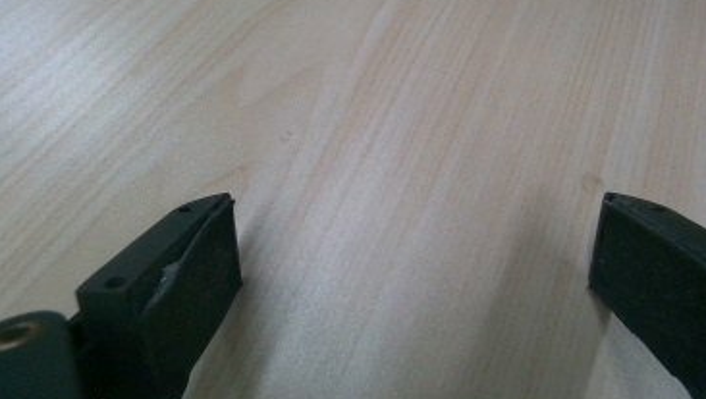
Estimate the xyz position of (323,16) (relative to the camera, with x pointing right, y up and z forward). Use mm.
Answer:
(-10, 63, 143)

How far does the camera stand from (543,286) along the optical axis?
0.099 metres

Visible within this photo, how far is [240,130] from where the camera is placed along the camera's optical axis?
12.4 centimetres

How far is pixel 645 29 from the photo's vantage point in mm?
136

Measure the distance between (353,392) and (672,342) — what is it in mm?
61

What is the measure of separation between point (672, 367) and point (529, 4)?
0.124 meters

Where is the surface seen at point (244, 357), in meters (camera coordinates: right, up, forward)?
(-0.024, -0.035, 0.096)

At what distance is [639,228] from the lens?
0.072 meters

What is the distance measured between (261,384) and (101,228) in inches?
2.31

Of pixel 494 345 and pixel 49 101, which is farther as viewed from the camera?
pixel 49 101

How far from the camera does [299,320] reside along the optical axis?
99 mm

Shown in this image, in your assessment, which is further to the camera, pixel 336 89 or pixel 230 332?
pixel 336 89

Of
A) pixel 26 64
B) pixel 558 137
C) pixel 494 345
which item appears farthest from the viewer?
pixel 26 64

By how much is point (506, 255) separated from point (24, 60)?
0.527 feet

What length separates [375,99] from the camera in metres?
0.127

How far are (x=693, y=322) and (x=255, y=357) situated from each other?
0.272 feet

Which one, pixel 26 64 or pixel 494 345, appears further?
pixel 26 64

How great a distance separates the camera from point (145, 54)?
0.454ft

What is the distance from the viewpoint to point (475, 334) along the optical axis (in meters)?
0.095

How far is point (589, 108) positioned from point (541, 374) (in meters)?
0.079

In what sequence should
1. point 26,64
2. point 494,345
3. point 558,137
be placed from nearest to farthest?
point 494,345 < point 558,137 < point 26,64

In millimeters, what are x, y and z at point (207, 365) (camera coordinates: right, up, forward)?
(-32, -37, 95)

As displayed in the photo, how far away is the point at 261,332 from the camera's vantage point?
98mm
